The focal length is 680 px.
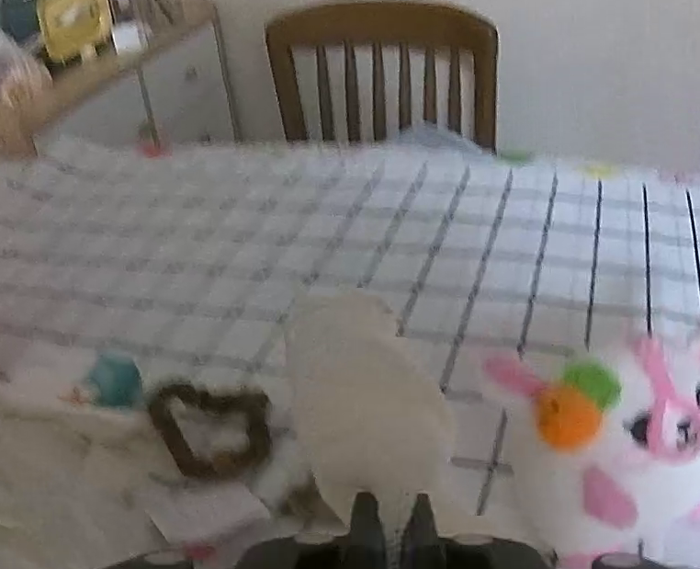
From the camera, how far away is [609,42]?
3.678ft

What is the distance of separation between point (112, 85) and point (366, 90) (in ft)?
1.609

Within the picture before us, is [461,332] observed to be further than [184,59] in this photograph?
No

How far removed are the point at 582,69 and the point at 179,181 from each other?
0.837 metres

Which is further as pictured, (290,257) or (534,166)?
(534,166)

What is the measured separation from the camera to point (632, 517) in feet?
0.747

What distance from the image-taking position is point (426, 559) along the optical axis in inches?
3.80

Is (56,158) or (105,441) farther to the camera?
(56,158)

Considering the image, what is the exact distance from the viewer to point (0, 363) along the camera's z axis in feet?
1.481

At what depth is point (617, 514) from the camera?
229 mm

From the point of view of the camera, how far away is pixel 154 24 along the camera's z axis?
1216mm

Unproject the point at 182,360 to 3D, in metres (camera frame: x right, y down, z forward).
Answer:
(-0.107, 0.047, 0.425)

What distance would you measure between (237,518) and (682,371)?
21.0cm

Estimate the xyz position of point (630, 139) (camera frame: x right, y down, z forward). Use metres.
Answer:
(0.529, -0.286, 1.211)

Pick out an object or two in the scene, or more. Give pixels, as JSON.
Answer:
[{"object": "cloth", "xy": [372, 403]}]

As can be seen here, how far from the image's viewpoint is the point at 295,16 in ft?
3.855

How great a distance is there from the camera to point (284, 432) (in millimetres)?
360

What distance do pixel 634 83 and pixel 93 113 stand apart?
3.045ft
